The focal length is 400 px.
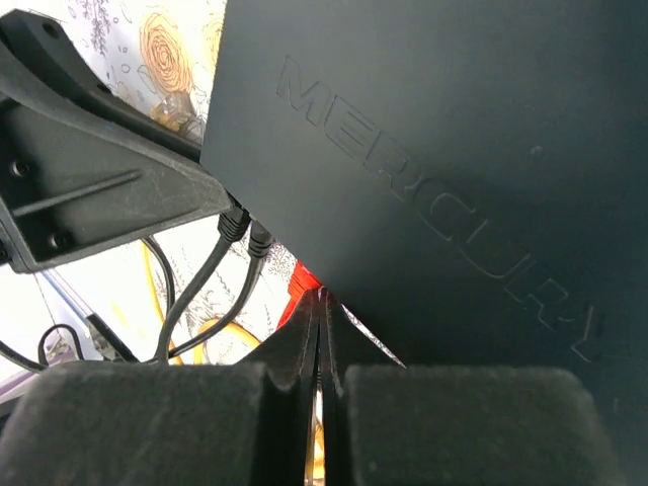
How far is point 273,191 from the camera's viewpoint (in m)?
0.123

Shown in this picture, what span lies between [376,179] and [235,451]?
7.5cm

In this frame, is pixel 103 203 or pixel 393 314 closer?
pixel 393 314

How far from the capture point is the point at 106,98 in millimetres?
167

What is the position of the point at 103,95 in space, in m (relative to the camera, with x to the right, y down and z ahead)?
(-0.094, -0.065, 0.168)

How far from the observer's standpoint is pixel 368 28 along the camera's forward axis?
81mm

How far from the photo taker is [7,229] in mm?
145

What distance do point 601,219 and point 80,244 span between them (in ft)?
0.561

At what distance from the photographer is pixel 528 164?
0.239 ft

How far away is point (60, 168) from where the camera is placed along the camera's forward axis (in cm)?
14.9

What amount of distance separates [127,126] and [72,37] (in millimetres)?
105

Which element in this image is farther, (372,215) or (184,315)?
(184,315)

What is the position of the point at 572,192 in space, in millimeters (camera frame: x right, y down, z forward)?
(44, -10, 70)

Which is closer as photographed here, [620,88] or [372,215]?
[620,88]

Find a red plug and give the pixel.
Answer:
[302, 284]

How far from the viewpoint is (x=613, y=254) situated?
7.0 cm

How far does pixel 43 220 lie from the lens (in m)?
0.154

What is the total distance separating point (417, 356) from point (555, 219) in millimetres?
54
